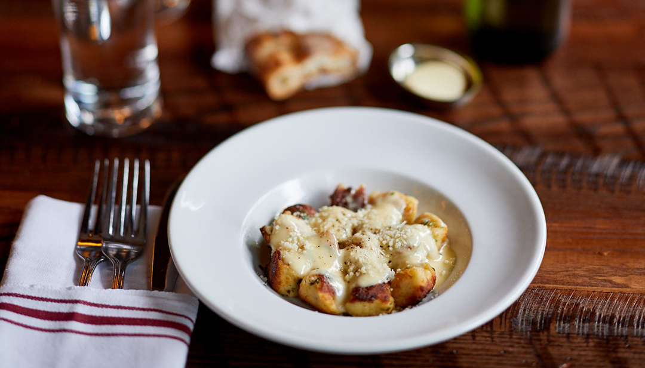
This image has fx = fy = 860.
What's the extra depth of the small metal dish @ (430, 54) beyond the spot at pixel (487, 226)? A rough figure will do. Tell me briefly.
Estimated 24 centimeters.

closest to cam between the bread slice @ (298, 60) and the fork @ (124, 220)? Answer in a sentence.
The fork is closer to the camera.

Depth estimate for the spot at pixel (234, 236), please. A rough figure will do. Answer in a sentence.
Its depth is about 56 centimeters.

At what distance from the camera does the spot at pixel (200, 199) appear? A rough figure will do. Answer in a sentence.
I'd estimate 57 centimeters.

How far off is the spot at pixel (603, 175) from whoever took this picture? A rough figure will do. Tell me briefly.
Depth: 67 centimeters.

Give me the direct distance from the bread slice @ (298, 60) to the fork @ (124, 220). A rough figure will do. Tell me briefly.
~26 centimeters

